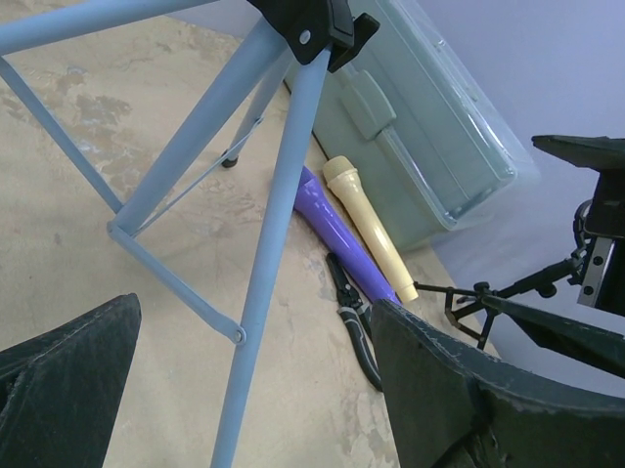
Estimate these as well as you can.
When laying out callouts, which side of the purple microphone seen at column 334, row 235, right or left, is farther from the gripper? right
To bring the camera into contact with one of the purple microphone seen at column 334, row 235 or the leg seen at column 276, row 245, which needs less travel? the leg
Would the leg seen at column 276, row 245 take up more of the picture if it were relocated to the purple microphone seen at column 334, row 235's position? no
